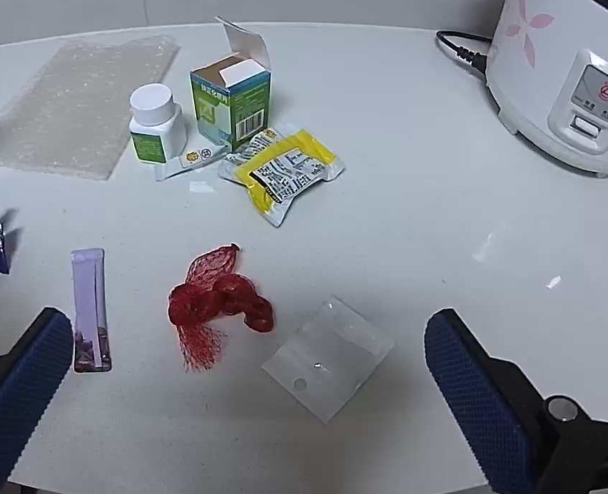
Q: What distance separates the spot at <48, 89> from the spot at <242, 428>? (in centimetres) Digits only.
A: 42.5
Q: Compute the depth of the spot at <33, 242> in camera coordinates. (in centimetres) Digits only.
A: 33.0
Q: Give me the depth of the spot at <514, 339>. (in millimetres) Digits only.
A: 320
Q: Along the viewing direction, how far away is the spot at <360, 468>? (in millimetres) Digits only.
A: 264
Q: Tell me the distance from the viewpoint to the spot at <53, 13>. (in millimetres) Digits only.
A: 470
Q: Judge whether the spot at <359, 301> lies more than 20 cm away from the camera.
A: yes
